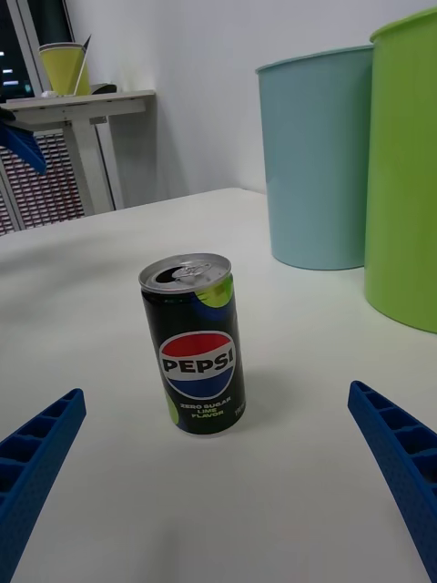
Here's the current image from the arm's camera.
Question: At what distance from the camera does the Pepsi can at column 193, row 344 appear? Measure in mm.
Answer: 191 mm

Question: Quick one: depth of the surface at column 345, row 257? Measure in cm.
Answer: 40.9 cm

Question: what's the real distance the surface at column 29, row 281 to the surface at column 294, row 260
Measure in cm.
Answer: 36.5 cm

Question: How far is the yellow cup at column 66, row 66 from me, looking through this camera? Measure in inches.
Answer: 61.5 in

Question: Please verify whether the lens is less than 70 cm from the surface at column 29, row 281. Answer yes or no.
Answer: Yes

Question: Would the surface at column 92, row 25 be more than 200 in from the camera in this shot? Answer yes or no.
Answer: No

